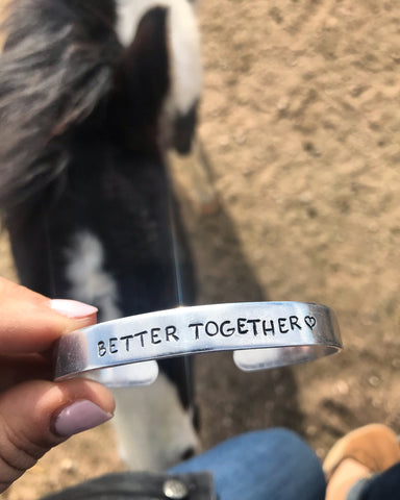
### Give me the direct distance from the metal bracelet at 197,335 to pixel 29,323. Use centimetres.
approximately 6.7 centimetres

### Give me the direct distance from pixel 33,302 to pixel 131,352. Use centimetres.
approximately 5.9 centimetres

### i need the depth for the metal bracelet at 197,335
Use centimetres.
approximately 14.7 centimetres

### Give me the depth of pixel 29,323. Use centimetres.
approximately 19.5 centimetres

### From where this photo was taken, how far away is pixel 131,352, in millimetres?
approximately 148 millimetres

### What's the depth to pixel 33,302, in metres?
approximately 0.197 metres

